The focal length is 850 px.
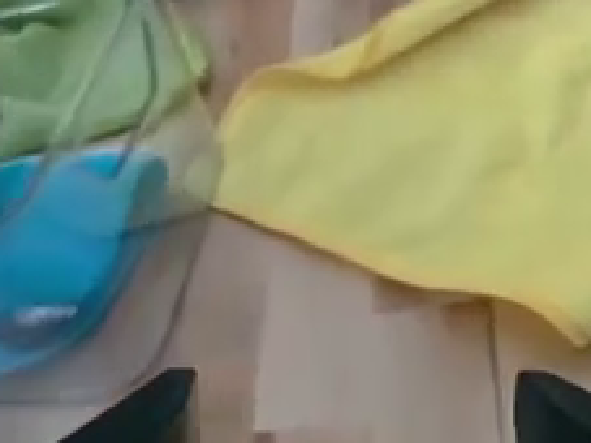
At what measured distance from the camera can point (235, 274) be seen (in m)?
0.346

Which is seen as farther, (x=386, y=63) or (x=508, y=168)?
(x=386, y=63)

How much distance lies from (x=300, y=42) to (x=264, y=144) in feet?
0.249

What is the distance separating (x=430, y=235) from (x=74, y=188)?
14.9 centimetres

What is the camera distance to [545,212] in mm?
315

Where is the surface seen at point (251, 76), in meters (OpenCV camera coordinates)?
(-0.022, -0.071, 0.420)

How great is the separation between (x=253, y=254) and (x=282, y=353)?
54 mm

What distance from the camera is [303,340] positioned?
31.3 centimetres

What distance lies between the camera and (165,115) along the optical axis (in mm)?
436

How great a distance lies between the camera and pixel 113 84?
462 millimetres

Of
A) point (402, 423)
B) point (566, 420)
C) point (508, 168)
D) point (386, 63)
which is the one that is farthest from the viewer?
point (386, 63)

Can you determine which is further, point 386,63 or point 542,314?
point 386,63

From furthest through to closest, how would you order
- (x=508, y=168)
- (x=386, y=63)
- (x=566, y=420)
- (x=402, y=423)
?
(x=386, y=63) → (x=508, y=168) → (x=402, y=423) → (x=566, y=420)

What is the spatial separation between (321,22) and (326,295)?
18.2cm

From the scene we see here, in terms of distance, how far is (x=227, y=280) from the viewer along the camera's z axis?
0.345 m

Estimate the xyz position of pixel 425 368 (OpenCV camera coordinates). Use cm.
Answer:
(4.4, 5.0, 28.7)

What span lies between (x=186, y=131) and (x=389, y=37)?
0.109 metres

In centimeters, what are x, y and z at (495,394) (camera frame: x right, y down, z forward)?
(6.5, 5.6, 27.2)

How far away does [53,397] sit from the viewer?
1.094 feet

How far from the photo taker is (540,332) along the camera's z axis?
28.3 cm

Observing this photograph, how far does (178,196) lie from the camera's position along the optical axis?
1.283 ft

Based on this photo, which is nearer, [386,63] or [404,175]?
[404,175]

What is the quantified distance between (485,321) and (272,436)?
84mm
